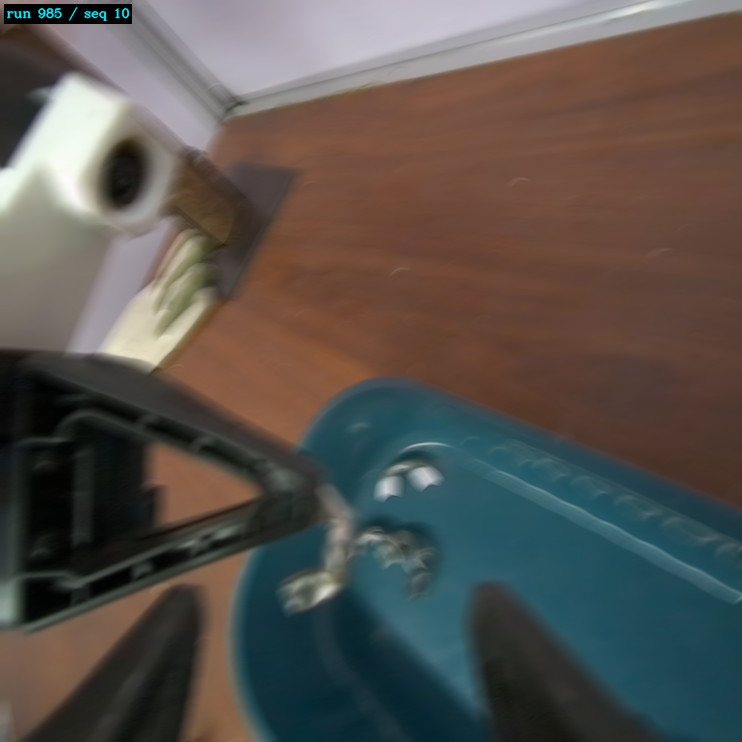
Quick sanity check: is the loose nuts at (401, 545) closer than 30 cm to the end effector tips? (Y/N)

Y.

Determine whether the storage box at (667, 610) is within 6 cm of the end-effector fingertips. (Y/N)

N.

